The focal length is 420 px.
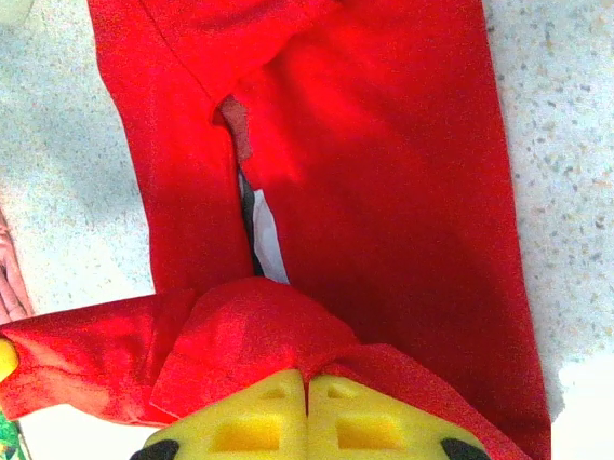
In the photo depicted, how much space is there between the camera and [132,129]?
0.958 ft

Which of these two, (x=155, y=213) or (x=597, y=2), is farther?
(x=155, y=213)

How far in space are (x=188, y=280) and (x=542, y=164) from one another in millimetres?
207

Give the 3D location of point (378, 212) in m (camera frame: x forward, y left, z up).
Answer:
(0.209, -0.035, 0.009)

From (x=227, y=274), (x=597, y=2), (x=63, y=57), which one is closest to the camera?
(x=597, y=2)

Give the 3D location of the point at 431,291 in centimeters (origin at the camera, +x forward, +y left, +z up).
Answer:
(20.2, -5.9, -2.9)

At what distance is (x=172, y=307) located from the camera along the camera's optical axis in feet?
0.669

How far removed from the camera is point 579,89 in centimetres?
16.4

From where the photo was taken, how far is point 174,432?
6.5 cm

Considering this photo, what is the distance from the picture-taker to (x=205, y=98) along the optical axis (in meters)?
0.245

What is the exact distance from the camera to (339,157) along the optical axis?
0.702ft

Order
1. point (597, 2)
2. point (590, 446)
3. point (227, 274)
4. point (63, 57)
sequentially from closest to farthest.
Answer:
point (597, 2), point (590, 446), point (227, 274), point (63, 57)

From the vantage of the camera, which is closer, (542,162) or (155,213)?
(542,162)

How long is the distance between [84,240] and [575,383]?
364 millimetres

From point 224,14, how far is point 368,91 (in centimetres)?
8.8

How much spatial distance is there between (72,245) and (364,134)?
0.983 feet

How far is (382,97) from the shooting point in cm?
19.9

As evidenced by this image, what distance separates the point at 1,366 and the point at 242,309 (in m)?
0.121

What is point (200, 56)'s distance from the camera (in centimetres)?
23.1

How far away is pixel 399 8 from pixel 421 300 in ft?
0.439

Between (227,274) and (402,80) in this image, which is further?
(227,274)

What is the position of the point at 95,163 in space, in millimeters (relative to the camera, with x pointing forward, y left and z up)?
(337, 170, 53)

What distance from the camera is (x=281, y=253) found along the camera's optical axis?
0.247 meters
